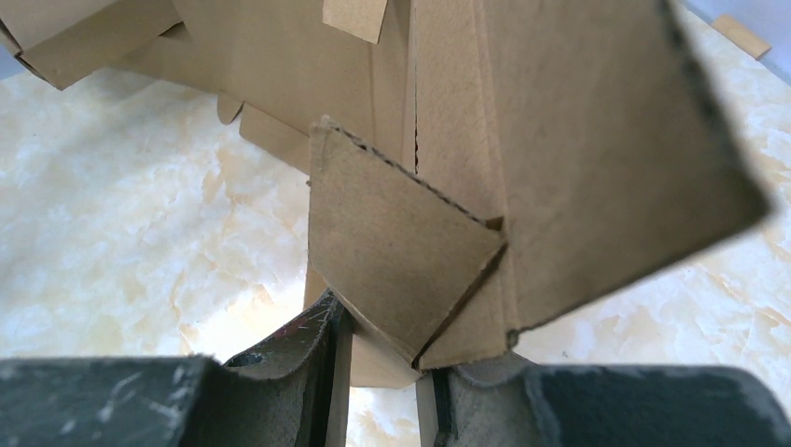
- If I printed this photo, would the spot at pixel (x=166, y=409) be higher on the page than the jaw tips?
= no
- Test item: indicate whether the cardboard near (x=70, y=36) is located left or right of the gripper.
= left
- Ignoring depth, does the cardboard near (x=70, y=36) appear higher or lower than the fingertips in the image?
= higher
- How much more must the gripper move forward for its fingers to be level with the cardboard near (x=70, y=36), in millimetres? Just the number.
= 185
